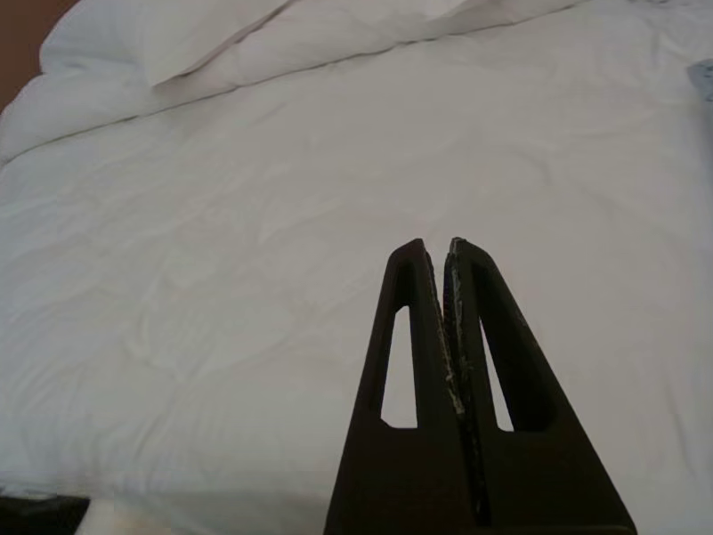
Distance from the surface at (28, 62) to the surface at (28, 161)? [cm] It comes to 120 centimetres.
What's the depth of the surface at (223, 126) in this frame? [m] It's about 1.28 metres away.
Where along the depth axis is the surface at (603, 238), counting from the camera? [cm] Roughly 69 centimetres from the viewpoint.
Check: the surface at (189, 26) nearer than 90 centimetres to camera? no
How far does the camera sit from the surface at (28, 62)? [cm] The depth is 245 centimetres.
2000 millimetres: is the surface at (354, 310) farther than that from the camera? no
